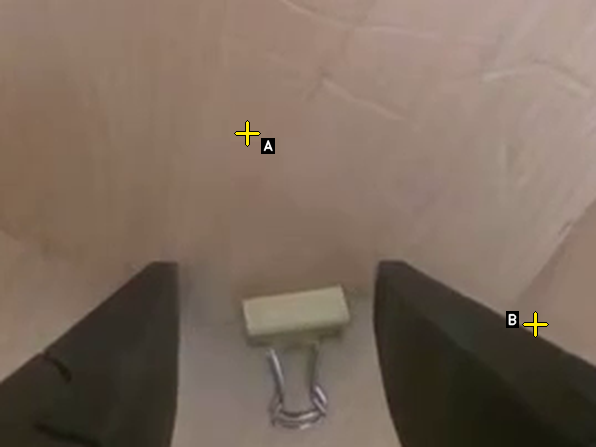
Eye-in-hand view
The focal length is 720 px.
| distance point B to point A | 0.05 m. |
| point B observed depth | 0.12 m. |
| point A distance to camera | 0.10 m. |
